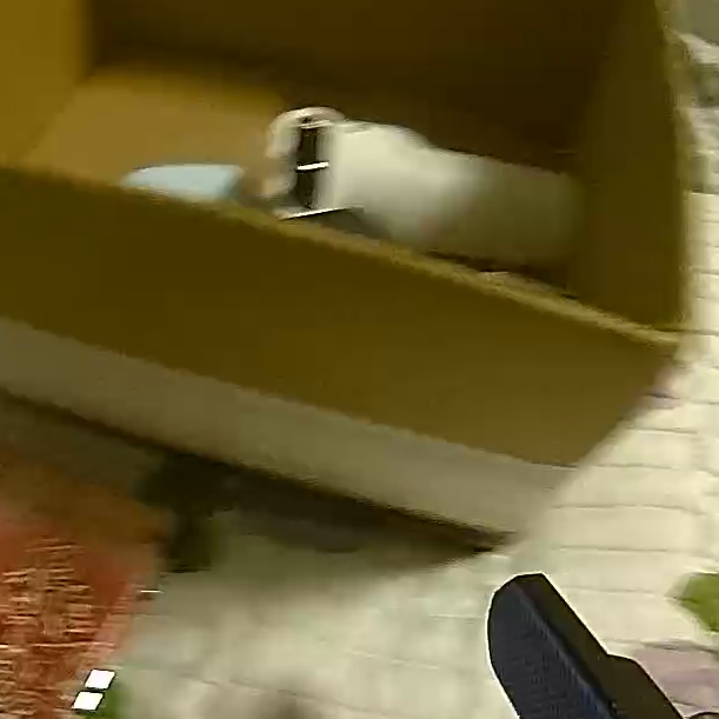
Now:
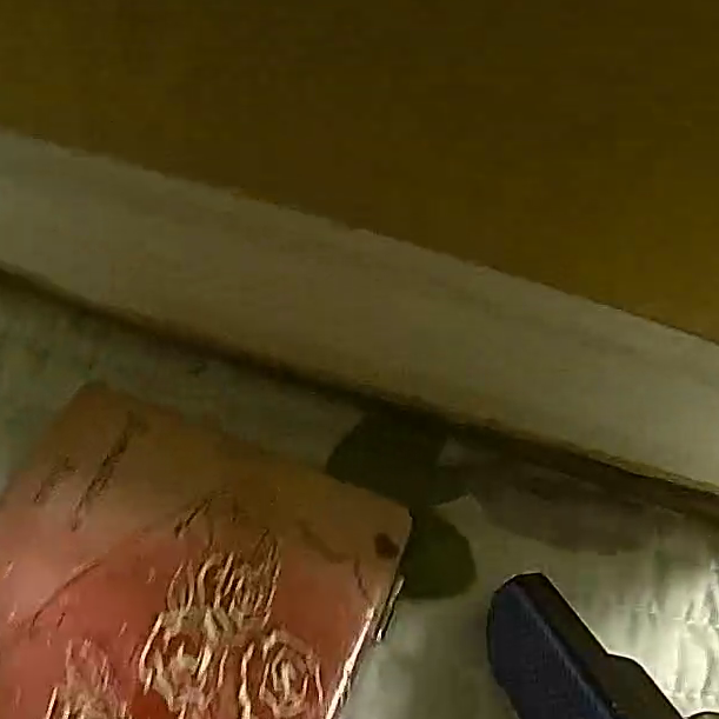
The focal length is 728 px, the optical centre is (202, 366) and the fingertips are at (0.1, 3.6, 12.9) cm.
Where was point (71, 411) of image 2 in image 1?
out of view
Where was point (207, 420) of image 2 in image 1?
[54, 460]
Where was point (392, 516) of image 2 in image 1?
[165, 519]
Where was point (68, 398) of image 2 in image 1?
out of view
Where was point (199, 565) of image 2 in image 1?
[36, 544]
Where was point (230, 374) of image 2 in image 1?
[84, 432]
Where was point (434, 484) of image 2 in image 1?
[215, 502]
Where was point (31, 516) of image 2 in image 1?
out of view
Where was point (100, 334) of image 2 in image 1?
[2, 405]
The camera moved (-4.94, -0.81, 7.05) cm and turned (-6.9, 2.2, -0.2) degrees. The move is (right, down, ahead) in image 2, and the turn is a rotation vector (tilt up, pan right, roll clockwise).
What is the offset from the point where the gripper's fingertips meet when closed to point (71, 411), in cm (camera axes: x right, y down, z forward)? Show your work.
Match in image 1: out of view, so can't triangulate
Depth: about 13.3 cm
Right of the camera = (x - centre x) * depth / focal length = (71 - 202) * 13.3 / 728 = -2.4 cm
Down from the camera = (y - centre y) * depth / focal length = (411 - 366) * 13.3 / 728 = 0.8 cm
Offset = (right, down, depth) - fingertips = (-2.4, 0.8, 13.3) - (0.1, 3.6, 12.9) = (-2.5, -2.8, 0.4) cm
Between the fingers? no
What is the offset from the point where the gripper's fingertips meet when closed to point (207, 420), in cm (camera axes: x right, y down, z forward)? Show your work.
Match in image 1: (54, 460)
Lens distortion: small
With the camera's turn undone = (54, 460) rotated by (6.9, -2.2, 0.2) degrees = (26, 372)
Shift in x = 26 - 207 = -181 px
Pixels from centre = 26 - 202 = -176 px
Depth = (focal length * move right - pixels from centre * move ahead) / shift = (728 * (-4.94) - (-176) * 7.05) / (-181) = (-3596.32 - (-1240.8)) / (-181) = -2355.52 / (-181) = 13.0 cm
Right of the camera = (x - centre x) * depth / focal length = (207 - 202) * 13.0 / 728 = 0.1 cm
Down from the camera = (y - centre y) * depth / focal length = (420 - 366) * 13.0 / 728 = 1.0 cm
Offset = (right, down, depth) - fingertips = (0.1, 1.0, 13.0) - (0.1, 3.6, 12.9) = (0.0, -2.6, 0.1) cm
Between the fingers? no
